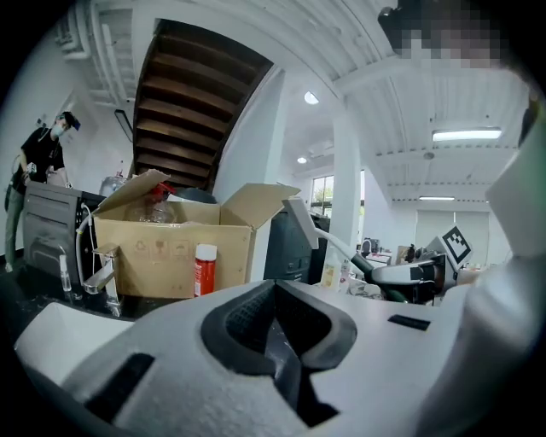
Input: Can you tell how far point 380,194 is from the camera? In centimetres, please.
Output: ~426.5 centimetres
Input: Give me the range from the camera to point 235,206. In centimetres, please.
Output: ~72.9 centimetres
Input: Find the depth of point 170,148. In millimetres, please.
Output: ~1407 millimetres
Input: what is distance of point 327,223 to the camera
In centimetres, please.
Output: ~147.5 centimetres
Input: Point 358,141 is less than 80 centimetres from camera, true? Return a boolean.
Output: false
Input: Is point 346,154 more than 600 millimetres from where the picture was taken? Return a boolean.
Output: true
